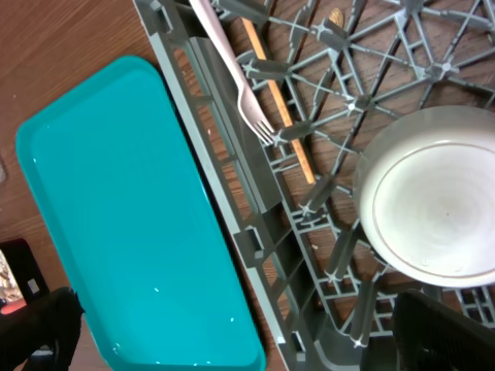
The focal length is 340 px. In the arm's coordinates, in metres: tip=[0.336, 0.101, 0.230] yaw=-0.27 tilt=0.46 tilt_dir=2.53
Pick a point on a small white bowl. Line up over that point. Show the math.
Small white bowl: pixel (456, 199)
Where the gripper would land: (349, 159)
Gap right in the image ≈ 0.070 m
Gap up in the image ≈ 0.002 m
Image right, in the arm's axes = (cos(yaw), sin(yaw)) = (cos(-0.27), sin(-0.27)) = (0.964, -0.267)
Image up, in the arm's axes = (-sin(yaw), cos(yaw)) = (0.267, 0.964)
Move = gap right × image right + gap up × image up = 0.070 × (0.964, -0.267) + 0.002 × (0.267, 0.964) = (0.068, -0.017) m
New position = tip + move = (0.336, 0.101) + (0.068, -0.017) = (0.404, 0.084) m
Length of the move = √(0.068² + (-0.017)²) = 0.070 m
Lined up already (within 0.02 m)? 0.070 ≥ 0.02, so no
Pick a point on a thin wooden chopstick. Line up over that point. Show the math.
Thin wooden chopstick: pixel (250, 26)
Where the gripper would land: (349, 159)
Gap right in the image ≈ -0.086 m
Gap up in the image ≈ 0.110 m
Image right, in the arm's axes = (cos(yaw), sin(yaw)) = (cos(-0.27), sin(-0.27)) = (0.964, -0.267)
Image up, in the arm's axes = (-sin(yaw), cos(yaw)) = (0.267, 0.964)
Move = gap right × image right + gap up × image up = -0.086 × (0.964, -0.267) + 0.110 × (0.267, 0.964) = (-0.054, 0.129) m
New position = tip + move = (0.336, 0.101) + (-0.054, 0.129) = (0.282, 0.230) m
Length of the move = √((-0.054)² + 0.129²) = 0.140 m
Lined up already (within 0.02 m)? 0.140 ≥ 0.02, so no
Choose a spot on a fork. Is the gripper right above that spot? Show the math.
Fork: pixel (250, 108)
Where the gripper would land: (349, 159)
Gap right in the image ≈ -0.088 m
Gap up in the image ≈ 0.042 m
Image right, in the arm's axes = (cos(yaw), sin(yaw)) = (cos(-0.27), sin(-0.27)) = (0.964, -0.267)
Image up, in the arm's axes = (-sin(yaw), cos(yaw)) = (0.267, 0.964)
Move = gap right × image right + gap up × image up = -0.088 × (0.964, -0.267) + 0.042 × (0.267, 0.964) = (-0.074, 0.064) m
New position = tip + move = (0.336, 0.101) + (-0.074, 0.064) = (0.262, 0.165) m
Length of the move = √((-0.074)² + 0.064²) = 0.098 m
Lined up (within 0.02 m)? 0.098 ≥ 0.02, so no
